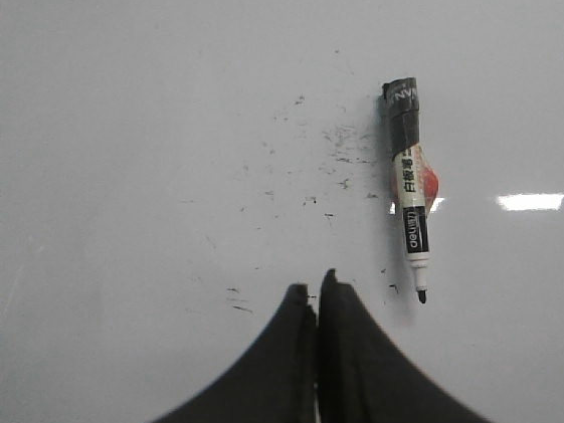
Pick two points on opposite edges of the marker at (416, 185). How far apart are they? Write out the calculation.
True size ≈ 11.2 cm
Edges: (401, 80), (428, 262)
Size in the image = √((428 - 401)² + (262 - 80)²) = 184 px
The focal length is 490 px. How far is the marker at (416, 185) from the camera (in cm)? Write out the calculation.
Distance from the camera = focal length × true size / size in the image = 490 × 11.2 / 184 = 29.8 cm
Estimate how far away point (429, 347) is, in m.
0.316
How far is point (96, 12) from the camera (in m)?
0.349
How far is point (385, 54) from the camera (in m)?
0.333
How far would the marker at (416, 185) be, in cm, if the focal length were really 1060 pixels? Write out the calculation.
Distance from the camera = focal length × true size / size in the image = 1060 × 11.2 / 184 = 64.5 cm
